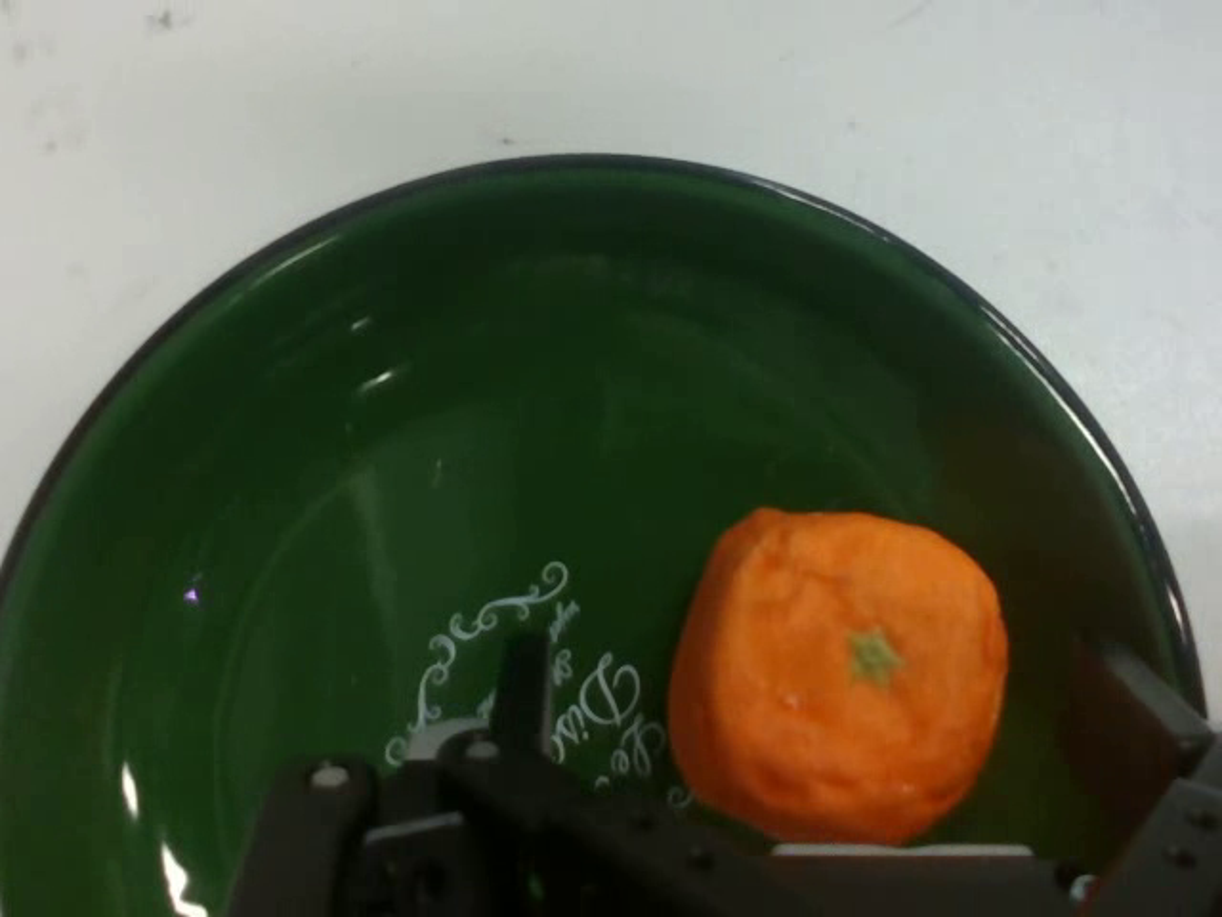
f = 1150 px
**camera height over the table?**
24.1cm

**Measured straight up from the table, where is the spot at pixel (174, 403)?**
2.7cm

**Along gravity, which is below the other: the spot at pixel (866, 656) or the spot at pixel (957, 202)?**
the spot at pixel (957, 202)

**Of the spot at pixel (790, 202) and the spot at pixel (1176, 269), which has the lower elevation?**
the spot at pixel (1176, 269)

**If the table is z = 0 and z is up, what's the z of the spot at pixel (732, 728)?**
5.1cm

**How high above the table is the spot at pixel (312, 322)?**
2.1cm

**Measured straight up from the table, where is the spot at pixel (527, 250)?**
1.9cm

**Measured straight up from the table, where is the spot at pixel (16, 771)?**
2.8cm

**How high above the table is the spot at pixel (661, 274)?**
1.6cm

